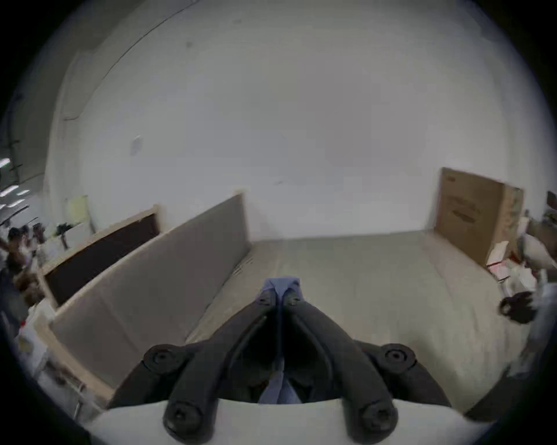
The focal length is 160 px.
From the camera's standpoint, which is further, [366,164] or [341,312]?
[366,164]

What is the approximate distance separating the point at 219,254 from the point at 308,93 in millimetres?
1072

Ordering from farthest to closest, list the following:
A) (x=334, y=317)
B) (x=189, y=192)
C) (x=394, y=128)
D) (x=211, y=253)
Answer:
(x=189, y=192), (x=394, y=128), (x=211, y=253), (x=334, y=317)

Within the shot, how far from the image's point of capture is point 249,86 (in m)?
0.838

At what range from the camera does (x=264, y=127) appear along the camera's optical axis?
0.934m

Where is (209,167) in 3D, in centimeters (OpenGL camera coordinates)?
(-49.3, 40.4, -107.4)

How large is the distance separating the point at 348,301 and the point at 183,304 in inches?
23.84

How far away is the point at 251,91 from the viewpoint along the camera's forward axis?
33.53 inches

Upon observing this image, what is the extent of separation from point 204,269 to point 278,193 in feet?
2.196

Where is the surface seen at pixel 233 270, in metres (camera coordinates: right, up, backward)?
(-0.248, -0.262, -0.863)

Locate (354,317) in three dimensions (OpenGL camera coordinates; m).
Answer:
(0.269, -0.336, -0.485)

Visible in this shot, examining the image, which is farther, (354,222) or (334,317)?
(354,222)

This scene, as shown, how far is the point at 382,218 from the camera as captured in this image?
101.3 centimetres

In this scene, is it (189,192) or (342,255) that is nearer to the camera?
(342,255)

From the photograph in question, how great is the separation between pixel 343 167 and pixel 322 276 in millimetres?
668

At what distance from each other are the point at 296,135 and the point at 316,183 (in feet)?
1.088

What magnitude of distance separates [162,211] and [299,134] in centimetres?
131.9

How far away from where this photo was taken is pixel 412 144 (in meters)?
0.796

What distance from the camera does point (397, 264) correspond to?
0.693m

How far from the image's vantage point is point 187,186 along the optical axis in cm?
115.2

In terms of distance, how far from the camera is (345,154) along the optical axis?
91.8cm

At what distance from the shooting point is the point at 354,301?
0.556 metres

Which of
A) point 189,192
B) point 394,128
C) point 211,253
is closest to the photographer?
point 211,253
